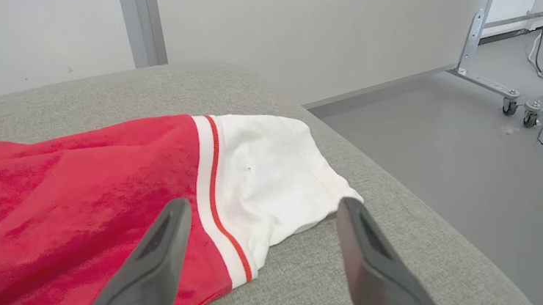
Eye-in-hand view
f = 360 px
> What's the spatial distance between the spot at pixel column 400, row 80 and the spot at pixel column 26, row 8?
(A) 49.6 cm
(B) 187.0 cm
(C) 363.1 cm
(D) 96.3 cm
(D)
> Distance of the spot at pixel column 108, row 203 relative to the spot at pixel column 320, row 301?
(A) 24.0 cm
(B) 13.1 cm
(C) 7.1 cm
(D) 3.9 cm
(B)
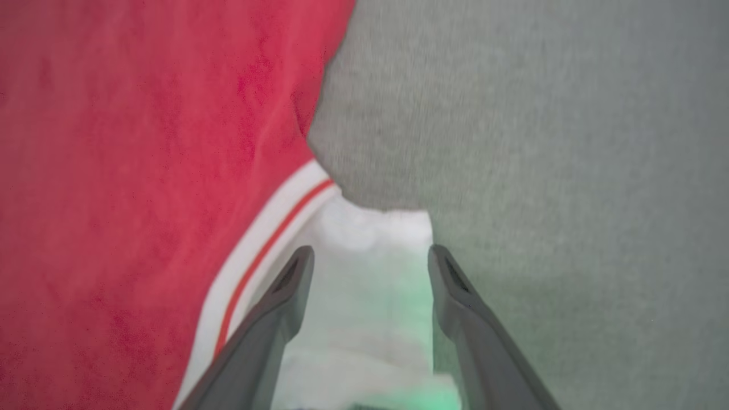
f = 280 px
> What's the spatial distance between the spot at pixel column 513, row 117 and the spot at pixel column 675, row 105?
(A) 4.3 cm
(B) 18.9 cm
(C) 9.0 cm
(C)
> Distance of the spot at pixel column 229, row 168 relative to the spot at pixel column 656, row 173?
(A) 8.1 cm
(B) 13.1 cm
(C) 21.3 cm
(C)
